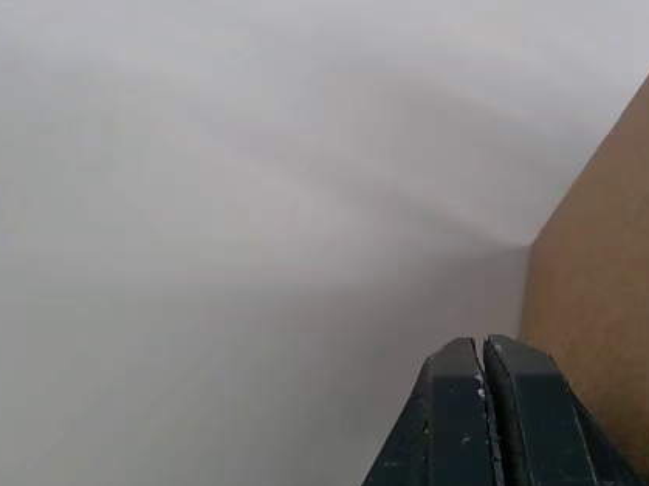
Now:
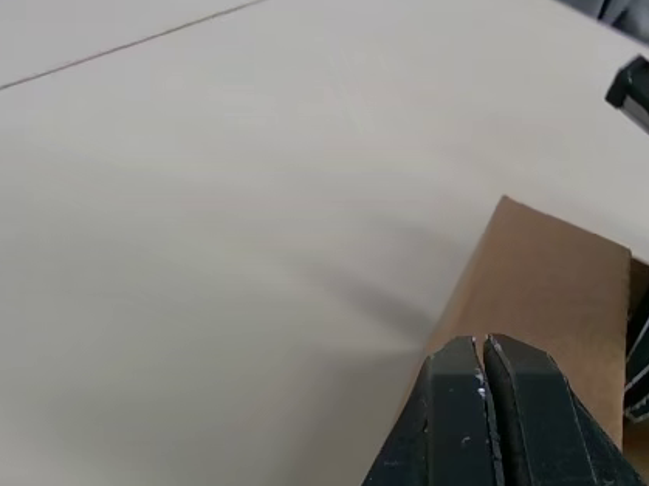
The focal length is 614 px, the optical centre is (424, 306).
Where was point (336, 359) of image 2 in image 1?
[428, 261]
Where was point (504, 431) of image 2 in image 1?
on the gripper
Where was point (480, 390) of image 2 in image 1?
on the gripper
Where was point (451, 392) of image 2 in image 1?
on the gripper
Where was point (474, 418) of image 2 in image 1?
on the gripper
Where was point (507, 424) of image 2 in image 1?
on the gripper
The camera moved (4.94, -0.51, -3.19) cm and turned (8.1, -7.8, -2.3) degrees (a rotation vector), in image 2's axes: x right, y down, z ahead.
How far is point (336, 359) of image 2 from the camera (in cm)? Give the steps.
Match in image 1: (428, 261)
Lens distortion: small
Corrected for the turn = (428, 261) rotated by (-8.1, 7.8, 2.3) degrees = (512, 350)
Shift in x = 512 − 336 = 176 px
Pixels from centre = 512 − 424 = 88 px
Depth = (focal length × move right − pixels from centre × move ahead) / shift = (614 × 4.94 − 88 × (-3.19)) / 176 = (3033.16 − (-280.72)) / 176 = 3313.88 / 176 = 18.8 cm
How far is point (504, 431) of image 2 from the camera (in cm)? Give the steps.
Match in image 1: it moves with the camera, so can't triangulate
Depth ≈ 7.0 cm
